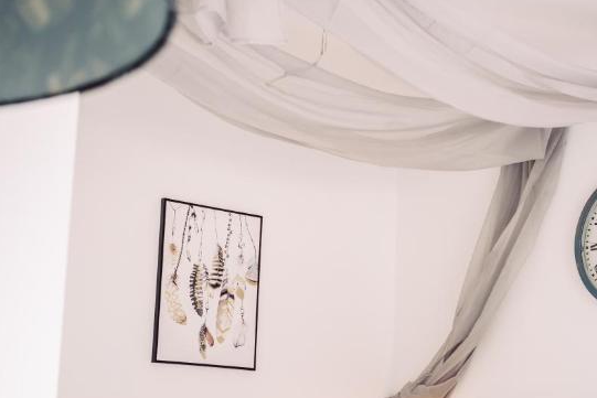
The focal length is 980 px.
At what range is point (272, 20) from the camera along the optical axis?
7.41 ft

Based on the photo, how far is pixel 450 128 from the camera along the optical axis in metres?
3.37

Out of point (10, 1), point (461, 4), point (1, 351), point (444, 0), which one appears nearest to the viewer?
point (10, 1)

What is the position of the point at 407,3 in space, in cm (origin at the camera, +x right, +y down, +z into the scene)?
(28, -50, 252)

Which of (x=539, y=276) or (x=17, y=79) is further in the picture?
(x=539, y=276)

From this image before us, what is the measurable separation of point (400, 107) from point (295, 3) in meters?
0.67

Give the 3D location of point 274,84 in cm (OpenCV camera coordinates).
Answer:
(-7, -33, 283)

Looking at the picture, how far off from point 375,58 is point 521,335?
2298mm

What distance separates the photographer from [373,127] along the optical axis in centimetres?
310

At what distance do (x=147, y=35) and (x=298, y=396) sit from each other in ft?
14.3

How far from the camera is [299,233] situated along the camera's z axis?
201 inches

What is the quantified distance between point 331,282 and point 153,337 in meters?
1.09

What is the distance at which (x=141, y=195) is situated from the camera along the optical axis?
4591mm

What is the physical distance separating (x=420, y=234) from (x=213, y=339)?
1.31 meters

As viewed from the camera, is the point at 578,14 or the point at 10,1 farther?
the point at 578,14

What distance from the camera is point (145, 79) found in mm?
4596

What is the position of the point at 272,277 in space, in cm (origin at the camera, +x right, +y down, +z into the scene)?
(-13, 40, 495)

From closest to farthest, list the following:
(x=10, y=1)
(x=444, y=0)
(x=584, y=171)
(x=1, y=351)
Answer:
(x=10, y=1), (x=1, y=351), (x=444, y=0), (x=584, y=171)

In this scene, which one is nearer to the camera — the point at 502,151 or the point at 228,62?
the point at 228,62

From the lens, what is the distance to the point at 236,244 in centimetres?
482

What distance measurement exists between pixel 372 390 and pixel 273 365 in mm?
648

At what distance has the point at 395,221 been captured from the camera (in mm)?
5457

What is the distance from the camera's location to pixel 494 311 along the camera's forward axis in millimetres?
4552
